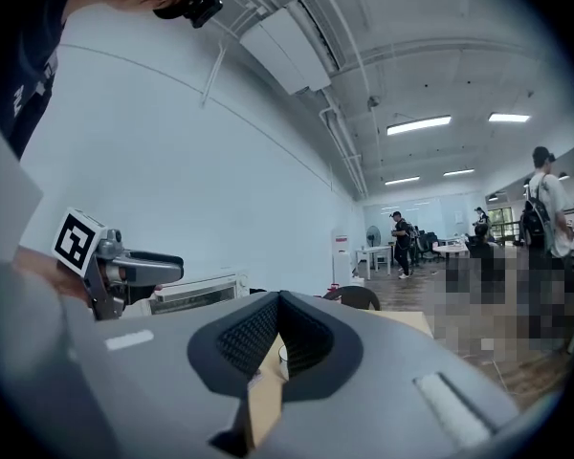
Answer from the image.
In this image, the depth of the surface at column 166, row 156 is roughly 0.55 metres.
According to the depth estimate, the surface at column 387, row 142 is 3.24 metres from the camera.
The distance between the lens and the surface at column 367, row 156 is 4.05 metres.
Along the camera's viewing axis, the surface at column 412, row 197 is 4.13 metres out.
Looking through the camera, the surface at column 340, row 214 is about 3.19 metres away.
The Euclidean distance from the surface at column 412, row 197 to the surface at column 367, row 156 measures 2.22 metres.
